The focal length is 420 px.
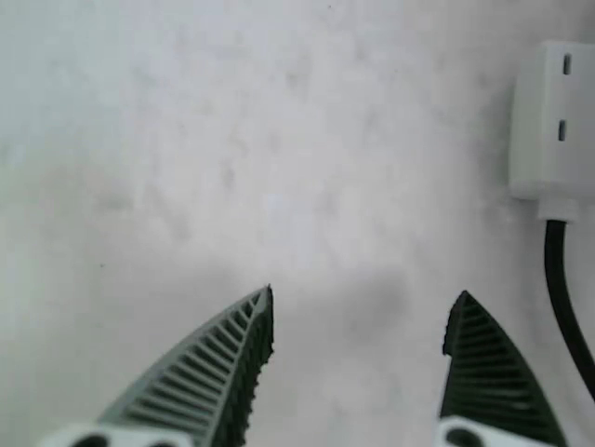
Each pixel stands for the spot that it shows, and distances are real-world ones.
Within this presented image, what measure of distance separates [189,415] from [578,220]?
0.396ft

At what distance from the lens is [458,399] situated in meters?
0.085

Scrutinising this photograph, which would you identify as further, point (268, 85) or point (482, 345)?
point (268, 85)

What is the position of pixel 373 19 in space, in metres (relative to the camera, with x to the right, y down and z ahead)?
(0.028, -0.066, 0.141)

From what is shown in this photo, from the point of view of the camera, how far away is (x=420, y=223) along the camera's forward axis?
0.134 metres

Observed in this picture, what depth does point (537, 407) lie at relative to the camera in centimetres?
8.0

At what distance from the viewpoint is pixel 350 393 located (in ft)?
0.412

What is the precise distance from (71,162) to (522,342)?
0.516 ft

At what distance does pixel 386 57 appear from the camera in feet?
0.455

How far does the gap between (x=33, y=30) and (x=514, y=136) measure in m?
0.175

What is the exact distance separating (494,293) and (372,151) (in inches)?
2.24

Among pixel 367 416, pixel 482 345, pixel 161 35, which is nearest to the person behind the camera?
pixel 482 345

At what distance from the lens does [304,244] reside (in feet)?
0.437

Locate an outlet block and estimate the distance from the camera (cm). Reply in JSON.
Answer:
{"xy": [558, 121], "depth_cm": 12.8}

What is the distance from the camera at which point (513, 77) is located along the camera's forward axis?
13.6 centimetres

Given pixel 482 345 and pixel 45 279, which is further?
pixel 45 279

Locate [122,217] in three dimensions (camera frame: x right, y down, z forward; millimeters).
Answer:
(-56, 0, 143)

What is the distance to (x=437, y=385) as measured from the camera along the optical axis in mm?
127
